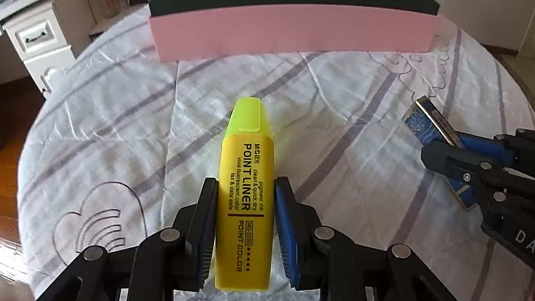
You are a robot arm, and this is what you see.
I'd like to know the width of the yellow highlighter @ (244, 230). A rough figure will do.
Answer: Best guess: 24 mm.
